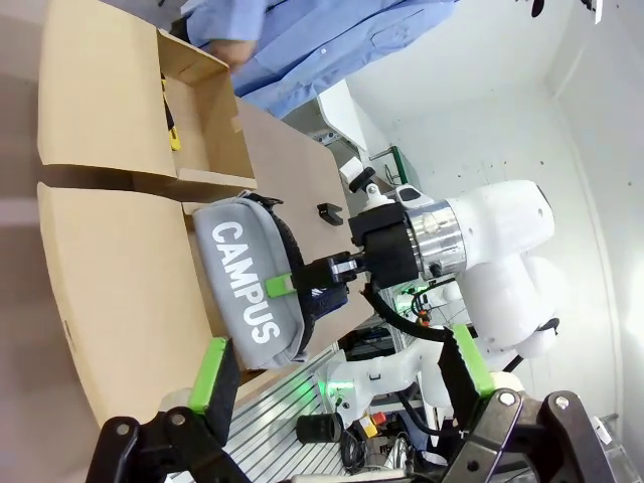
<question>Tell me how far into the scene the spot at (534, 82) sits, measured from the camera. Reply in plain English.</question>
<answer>The camera is separated from the spot at (534, 82) by 9.8 feet.</answer>
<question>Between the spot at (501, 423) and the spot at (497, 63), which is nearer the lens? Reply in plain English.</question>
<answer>Of the spot at (497, 63) and the spot at (501, 423), the shallower in depth is the spot at (501, 423).</answer>
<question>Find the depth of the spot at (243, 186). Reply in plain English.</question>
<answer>The spot at (243, 186) is at a depth of 1.8 feet.</answer>
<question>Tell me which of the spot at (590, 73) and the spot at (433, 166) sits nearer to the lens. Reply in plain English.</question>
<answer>Between the spot at (590, 73) and the spot at (433, 166), the one more in the foreground is the spot at (590, 73).</answer>
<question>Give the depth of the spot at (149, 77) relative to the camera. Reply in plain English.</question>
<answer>The z-distance from the camera to the spot at (149, 77) is 1.3 feet.</answer>
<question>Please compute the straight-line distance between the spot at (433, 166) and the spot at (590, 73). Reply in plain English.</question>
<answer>A straight line from the spot at (433, 166) to the spot at (590, 73) would be 6.0 feet long.</answer>
